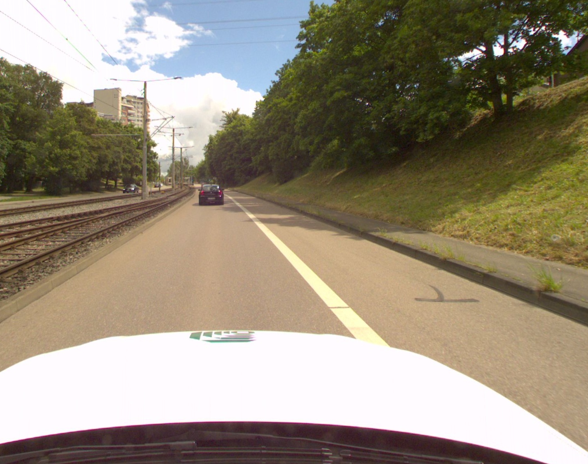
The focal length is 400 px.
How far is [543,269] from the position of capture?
670 cm

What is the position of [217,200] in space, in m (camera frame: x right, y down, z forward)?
(-5.10, -2.02, 25.63)

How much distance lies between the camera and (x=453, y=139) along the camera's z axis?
2120 cm

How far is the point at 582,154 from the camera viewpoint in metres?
11.9

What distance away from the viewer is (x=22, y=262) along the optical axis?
745 cm

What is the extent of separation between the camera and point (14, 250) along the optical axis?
8407mm

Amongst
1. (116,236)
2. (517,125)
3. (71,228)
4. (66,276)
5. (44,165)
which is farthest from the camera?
(44,165)

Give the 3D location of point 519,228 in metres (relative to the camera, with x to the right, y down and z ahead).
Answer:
(4.23, -0.14, 8.82)

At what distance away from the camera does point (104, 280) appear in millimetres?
5966

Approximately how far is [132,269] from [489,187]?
10.5 m

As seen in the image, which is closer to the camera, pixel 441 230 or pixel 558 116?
pixel 441 230

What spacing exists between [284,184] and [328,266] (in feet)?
122

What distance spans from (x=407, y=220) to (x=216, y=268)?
7344mm

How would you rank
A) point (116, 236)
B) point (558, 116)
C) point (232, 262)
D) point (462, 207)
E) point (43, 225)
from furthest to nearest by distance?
point (558, 116) > point (43, 225) > point (462, 207) > point (116, 236) > point (232, 262)

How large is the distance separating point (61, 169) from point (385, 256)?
1620 inches

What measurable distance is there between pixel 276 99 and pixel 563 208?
40.4 meters

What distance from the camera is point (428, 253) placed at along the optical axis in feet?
26.4

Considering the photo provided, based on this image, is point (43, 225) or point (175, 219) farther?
point (175, 219)

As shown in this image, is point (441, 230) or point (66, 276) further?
point (441, 230)

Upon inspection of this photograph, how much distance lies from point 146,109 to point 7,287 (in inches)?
1240

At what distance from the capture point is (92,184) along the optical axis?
53084mm

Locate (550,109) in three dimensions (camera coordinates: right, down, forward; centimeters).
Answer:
(932, -463, 1658)

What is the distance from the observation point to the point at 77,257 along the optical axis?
280 inches
